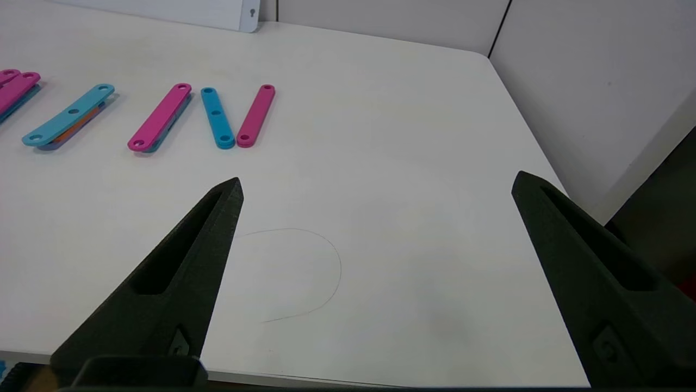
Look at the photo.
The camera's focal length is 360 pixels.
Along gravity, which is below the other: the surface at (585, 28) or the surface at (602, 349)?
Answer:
the surface at (585, 28)
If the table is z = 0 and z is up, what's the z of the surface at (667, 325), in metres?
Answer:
0.162m
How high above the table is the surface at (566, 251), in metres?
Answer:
0.153m
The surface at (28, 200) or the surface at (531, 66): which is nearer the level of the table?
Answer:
the surface at (28, 200)
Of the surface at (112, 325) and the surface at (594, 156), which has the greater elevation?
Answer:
the surface at (112, 325)
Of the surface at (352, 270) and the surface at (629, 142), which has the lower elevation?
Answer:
the surface at (352, 270)
